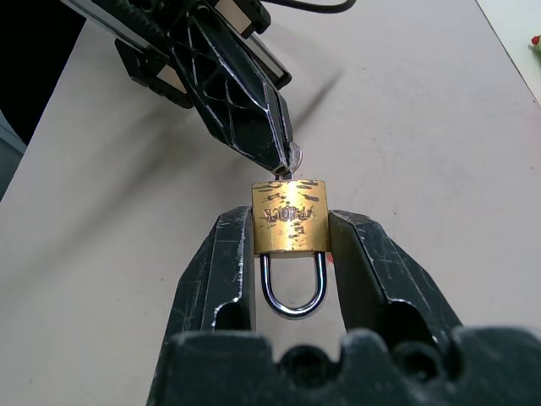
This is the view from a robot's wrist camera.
- Figure out whether the spot at column 146, row 346 or the spot at column 460, row 17 is nearer the camera.
Options: the spot at column 146, row 346 | the spot at column 460, row 17
- the spot at column 146, row 346
- Tell which is farther away: the spot at column 485, row 152 or the spot at column 249, row 51.
Options: the spot at column 249, row 51 | the spot at column 485, row 152
- the spot at column 485, row 152
- From the camera's point of view, is the spot at column 419, row 70 or the spot at column 62, row 155 farther away?
Options: the spot at column 62, row 155 | the spot at column 419, row 70
- the spot at column 419, row 70
- Camera distance of the spot at column 500, row 150?
Options: 20 inches | 9 inches | 43 inches | 93 inches
- 9 inches
